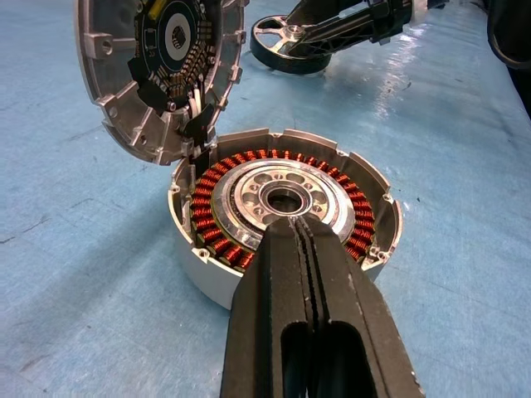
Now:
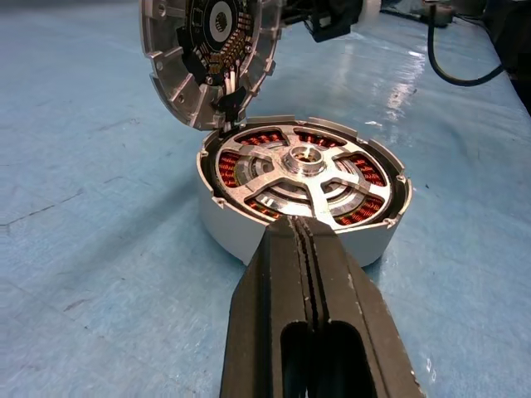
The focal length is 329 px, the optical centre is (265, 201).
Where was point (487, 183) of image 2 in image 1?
[480, 194]
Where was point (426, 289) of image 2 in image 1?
[414, 325]
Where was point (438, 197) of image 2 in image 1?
[429, 213]
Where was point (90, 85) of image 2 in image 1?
[59, 85]
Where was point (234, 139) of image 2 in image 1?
moved
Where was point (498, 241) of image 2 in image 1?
[490, 264]
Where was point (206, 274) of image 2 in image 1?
[180, 316]
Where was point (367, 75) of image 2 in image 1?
[359, 66]
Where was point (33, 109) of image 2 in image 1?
out of view
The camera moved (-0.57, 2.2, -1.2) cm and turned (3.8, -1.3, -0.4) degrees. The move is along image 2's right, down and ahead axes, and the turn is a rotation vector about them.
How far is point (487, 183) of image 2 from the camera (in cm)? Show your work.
Same point in image 1: (480, 194)
Lens distortion: small
With the camera's turn undone = (480, 194) rotated by (-3.8, 1.3, 0.4) degrees = (491, 217)
Disparity in y = 217 - 183 = 34 px
Pixels from centre = 217 - 201 = 16 px
Depth = (focal length × move down - pixels from centre × move ahead) / disparity = (329 × 2.2 - 16 × (-1.2)) / 34 = (723.8 - (-19.2)) / 34 = 743 / 34 = 21.9 cm
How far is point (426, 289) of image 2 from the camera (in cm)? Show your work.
Same point in image 1: (414, 325)
Lens distortion: small
With the camera's turn undone = (414, 325) rotated by (-3.8, 1.3, 0.4) degrees = (426, 353)
Disparity in y = 353 - 289 = 64 px
Pixels from centre = 353 - 201 = 152 px
Depth = (focal length × move down - pixels from centre × move ahead) / disparity = (329 × 2.2 - 152 × (-1.2)) / 64 = (723.8 - (-182.4)) / 64 = 906.2 / 64 = 14.2 cm
